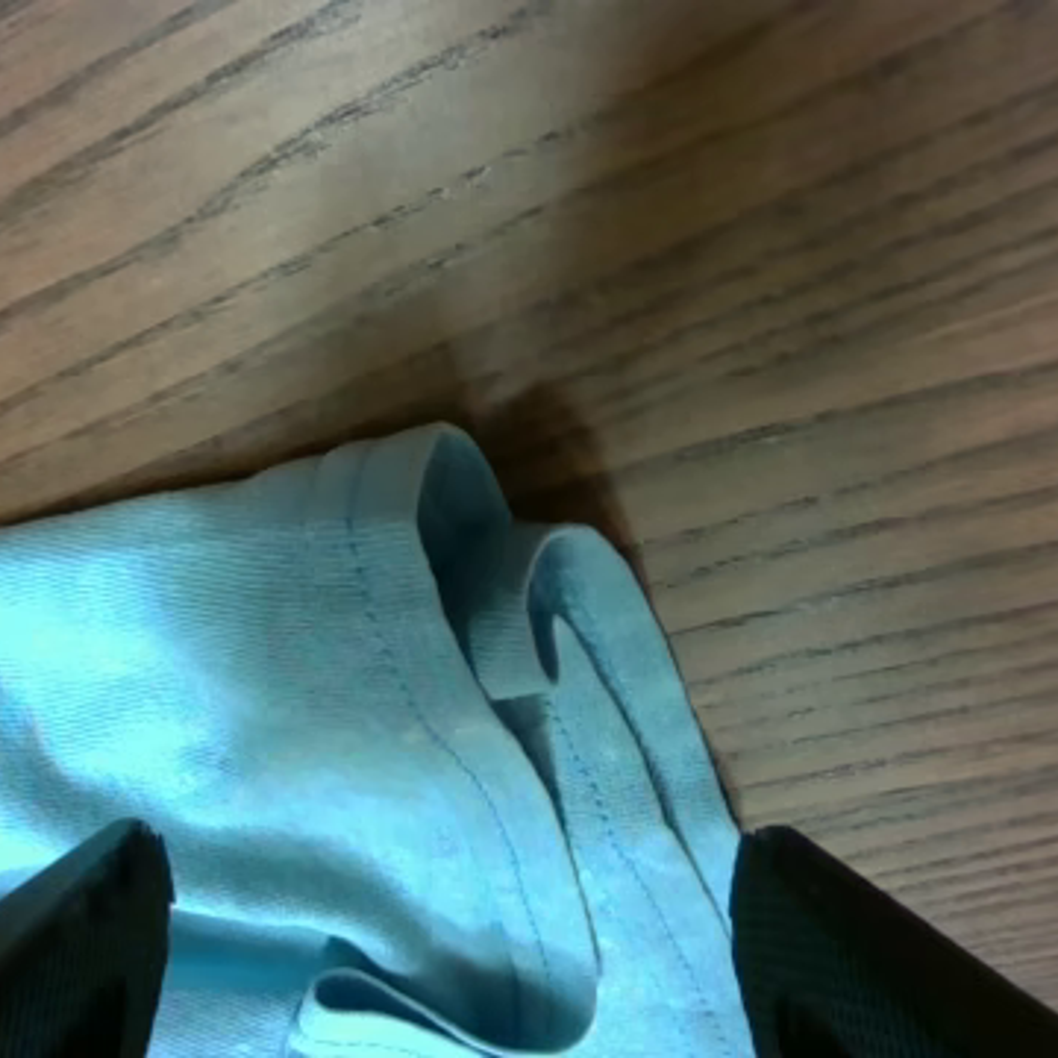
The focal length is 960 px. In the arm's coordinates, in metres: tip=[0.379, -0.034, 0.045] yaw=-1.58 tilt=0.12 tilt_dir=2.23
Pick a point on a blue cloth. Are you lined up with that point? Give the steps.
Blue cloth: pixel (301, 662)
Where the gripper would land: (467, 699)
Error right in the picture ≈ -0.021 m
Error up in the picture ≈ 0.003 m
Picture right, in the arm's axes = (cos(yaw), sin(yaw)) = (cos(-1.58), sin(-1.58)) = (-0.009, -1.000)
Picture up, in the arm's axes = (-sin(yaw), cos(yaw)) = (1.000, -0.009)
Move = error right × picture right + error up × picture up = -0.021 × (-0.009, -1.000) + 0.003 × (1.000, -0.009) = (0.003, 0.021) m
New position = tip + move = (0.379, -0.034) + (0.003, 0.021) = (0.382, -0.013) m
Length of the move = √(0.003² + 0.021²) = 0.021 m
Lined up (within 0.02 m)? 0.021 ≥ 0.02, so no
